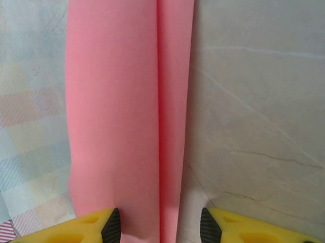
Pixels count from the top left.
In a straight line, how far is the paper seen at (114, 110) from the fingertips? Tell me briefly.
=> The distance from the fingertips to the paper seen at (114, 110) is 0.048 metres.
